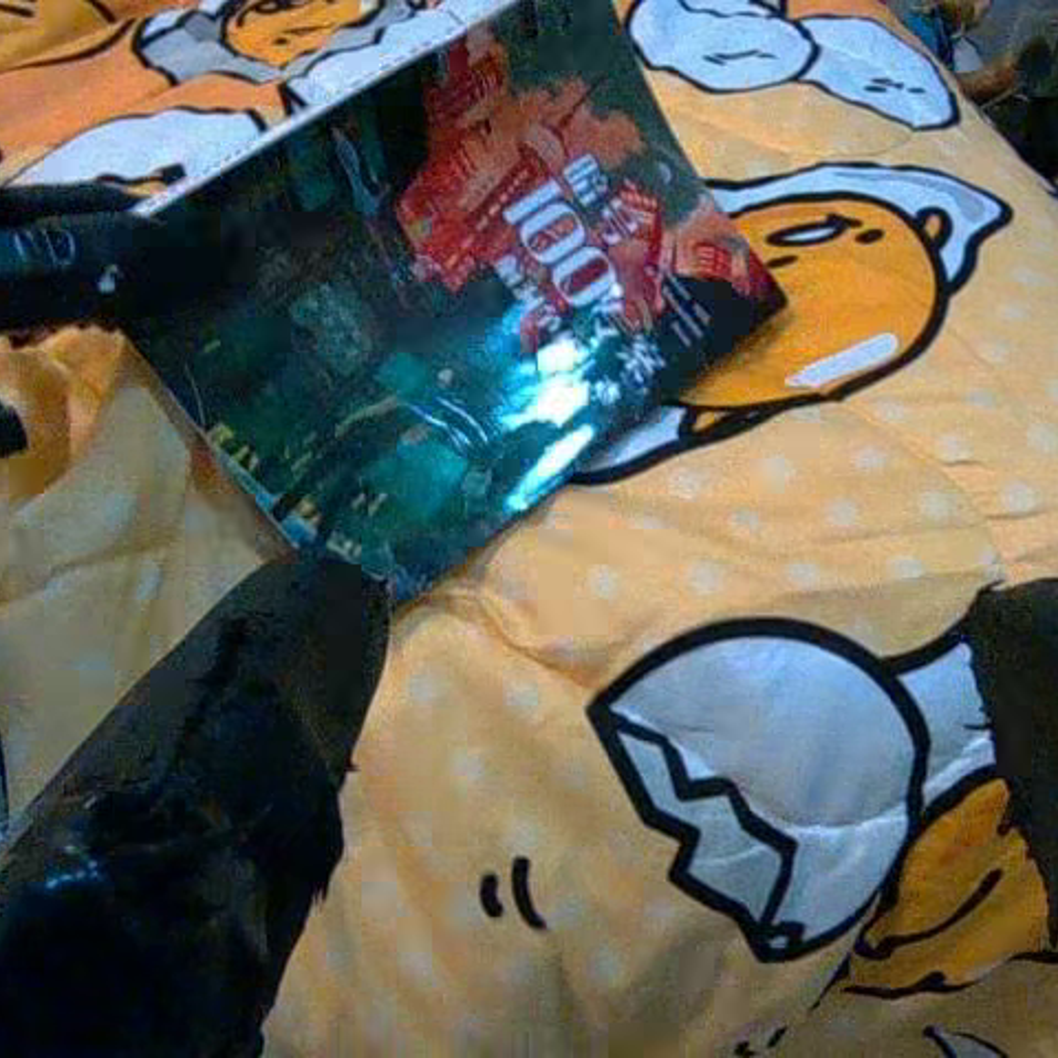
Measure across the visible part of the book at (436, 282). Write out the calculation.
True span: about 13.3 cm
Endpoints: (331, 103), (556, 485)
Apparent span = sqrt((556 - 331)^2 + (485 - 103)^2) = 443 px
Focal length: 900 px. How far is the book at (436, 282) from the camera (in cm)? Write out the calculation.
Depth = focal length * true span / apparent span = 900 * 13.3 / 443 = 27.0 cm
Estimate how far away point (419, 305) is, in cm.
29.0
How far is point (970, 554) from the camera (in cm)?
28.2
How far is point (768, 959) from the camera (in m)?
0.278
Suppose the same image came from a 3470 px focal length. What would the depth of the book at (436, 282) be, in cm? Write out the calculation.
Depth = focal length * true span / apparent span = 3470 * 13.3 / 443 = 104.2 cm
